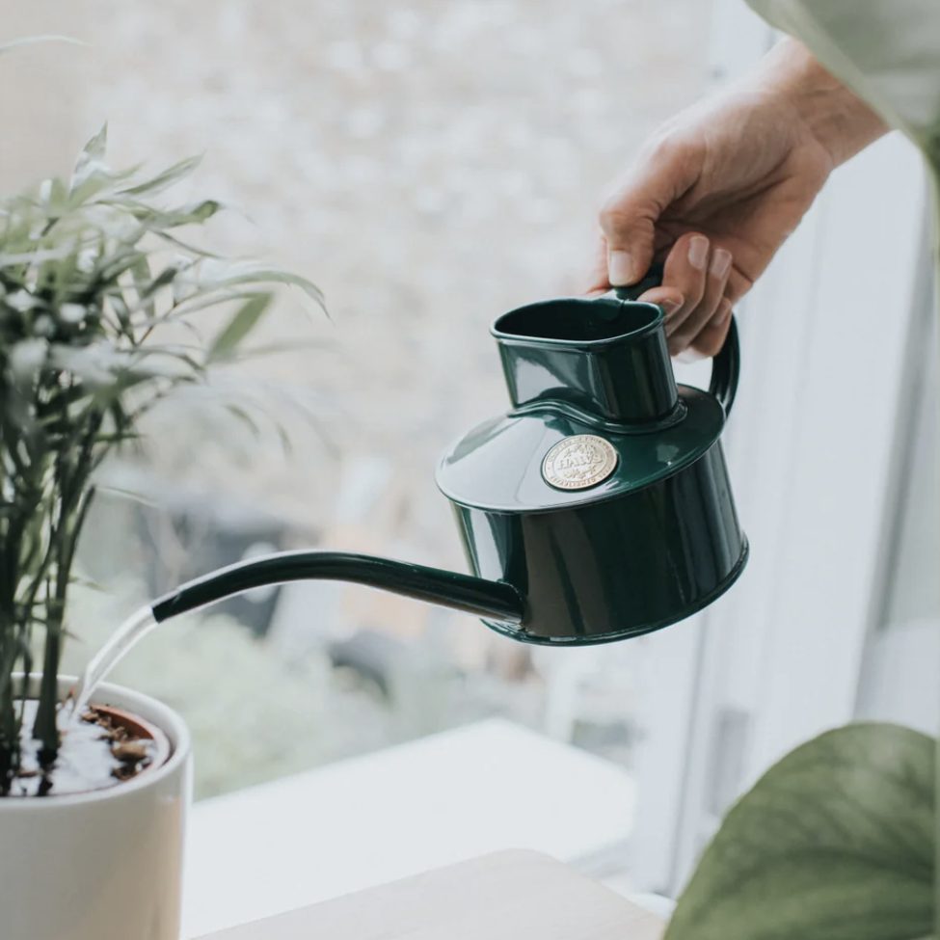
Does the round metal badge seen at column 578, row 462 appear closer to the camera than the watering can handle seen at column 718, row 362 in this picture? yes
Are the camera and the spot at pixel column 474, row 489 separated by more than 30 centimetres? yes
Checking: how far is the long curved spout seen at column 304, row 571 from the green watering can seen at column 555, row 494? 10.0 centimetres
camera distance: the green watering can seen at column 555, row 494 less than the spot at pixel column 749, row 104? yes
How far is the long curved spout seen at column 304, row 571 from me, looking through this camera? 70.1 centimetres
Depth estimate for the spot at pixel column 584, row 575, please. 72.8 centimetres
